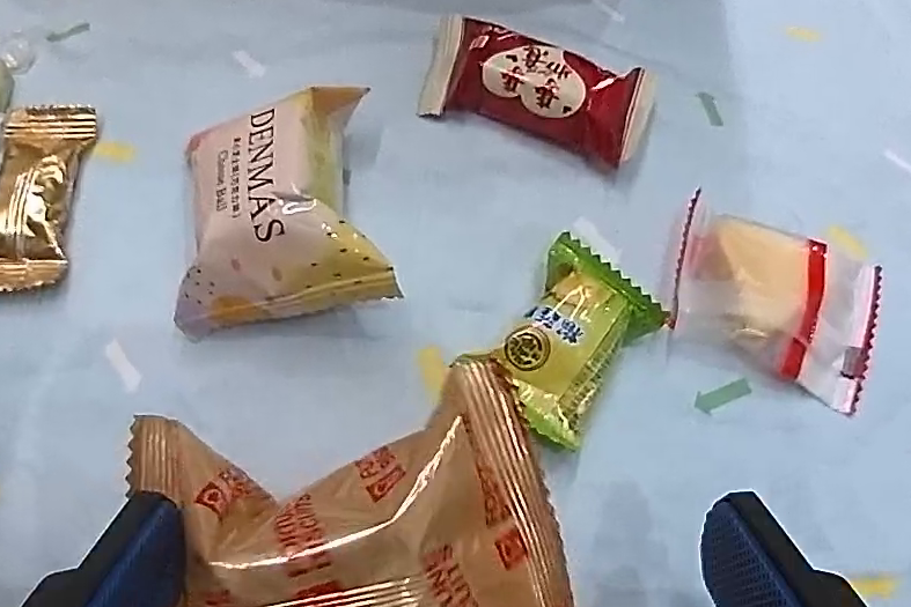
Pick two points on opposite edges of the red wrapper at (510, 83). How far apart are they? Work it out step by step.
Real span ~ 6.1 cm
Edge pixels: (431, 61), (646, 121)
Apparent span = sqrt((646 - 431)**2 + (121 - 61)**2) = 223 px
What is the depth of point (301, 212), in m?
0.139
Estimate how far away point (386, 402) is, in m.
0.151
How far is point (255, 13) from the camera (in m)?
0.207
